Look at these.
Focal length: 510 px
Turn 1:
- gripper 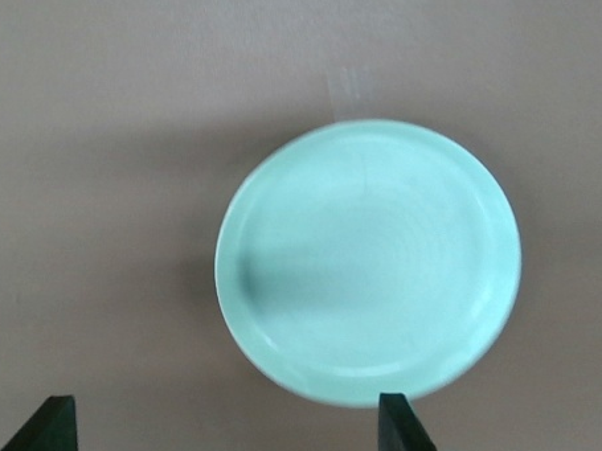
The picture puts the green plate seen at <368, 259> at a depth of 0.33 m.
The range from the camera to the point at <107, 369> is 0.34 m.
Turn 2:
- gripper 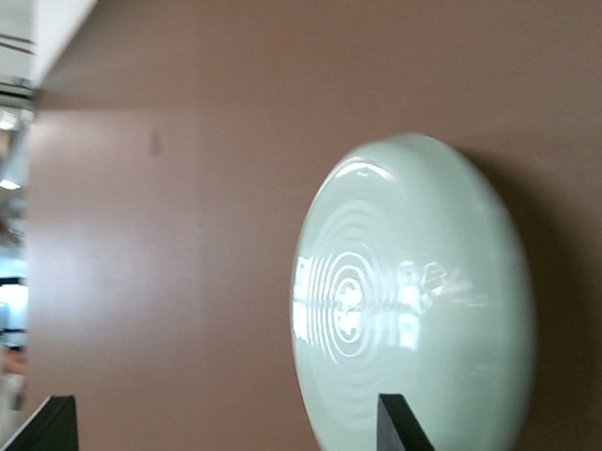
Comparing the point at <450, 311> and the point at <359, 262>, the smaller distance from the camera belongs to the point at <450, 311>.
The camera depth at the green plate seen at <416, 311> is 0.23 m.
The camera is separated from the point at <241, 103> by 0.42 m.
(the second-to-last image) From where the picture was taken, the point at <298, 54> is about 0.29 m away.
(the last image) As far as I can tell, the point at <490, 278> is 0.22 m from the camera.
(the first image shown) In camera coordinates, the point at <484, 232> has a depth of 0.32 m.
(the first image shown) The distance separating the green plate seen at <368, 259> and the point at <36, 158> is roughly 0.21 m.
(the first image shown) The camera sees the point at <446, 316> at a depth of 0.34 m.
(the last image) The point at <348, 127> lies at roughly 0.33 m from the camera.
